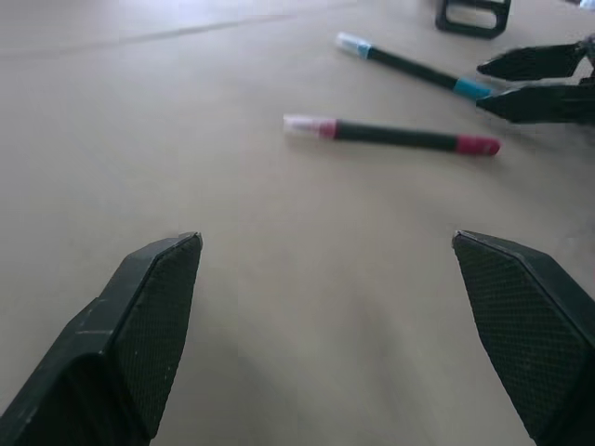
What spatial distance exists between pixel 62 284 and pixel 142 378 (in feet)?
0.25

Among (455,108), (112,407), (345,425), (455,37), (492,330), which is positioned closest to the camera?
(112,407)

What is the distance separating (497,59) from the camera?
11.51 inches

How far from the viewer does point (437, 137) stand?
22.0 centimetres

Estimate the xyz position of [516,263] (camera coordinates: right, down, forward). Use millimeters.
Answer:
(45, 8, 73)

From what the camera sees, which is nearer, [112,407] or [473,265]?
[112,407]

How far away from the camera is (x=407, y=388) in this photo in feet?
0.39

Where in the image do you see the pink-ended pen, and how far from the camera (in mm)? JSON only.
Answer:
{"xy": [390, 136], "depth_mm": 214}

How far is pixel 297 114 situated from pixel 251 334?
0.469ft

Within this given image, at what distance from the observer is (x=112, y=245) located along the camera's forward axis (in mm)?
135

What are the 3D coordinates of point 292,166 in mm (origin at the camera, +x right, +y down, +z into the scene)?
(-1, -29, 187)

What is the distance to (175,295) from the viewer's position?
80 millimetres

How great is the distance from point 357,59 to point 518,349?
0.27 meters

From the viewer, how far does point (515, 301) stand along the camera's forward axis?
2.87 inches

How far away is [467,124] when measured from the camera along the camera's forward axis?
0.25 meters

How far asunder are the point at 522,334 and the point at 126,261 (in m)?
0.08

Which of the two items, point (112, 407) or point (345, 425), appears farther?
point (345, 425)

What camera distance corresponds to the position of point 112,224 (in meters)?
0.14
